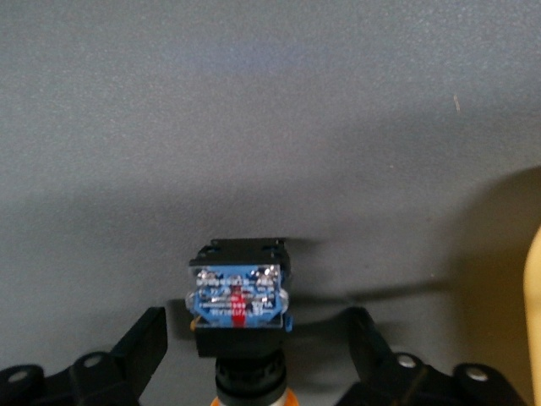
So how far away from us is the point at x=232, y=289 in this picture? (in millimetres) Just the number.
111

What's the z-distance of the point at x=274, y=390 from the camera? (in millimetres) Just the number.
124

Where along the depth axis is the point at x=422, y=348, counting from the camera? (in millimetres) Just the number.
142

